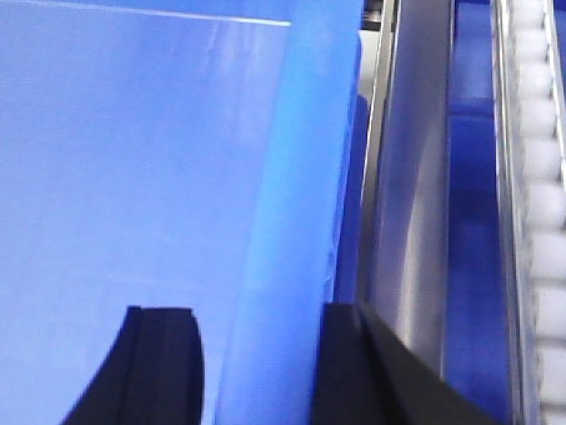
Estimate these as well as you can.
foreground pick, pixel (336, 50) vs pixel (507, 70) = pixel (336, 50)
viewer distance to pixel (416, 65) (centimetres) = 42.4
distance camera to pixel (55, 189) (centimetres) = 29.0
depth at pixel (355, 353) (centimetres) = 10.1
pixel (130, 423) vs pixel (320, 30) farther = pixel (320, 30)
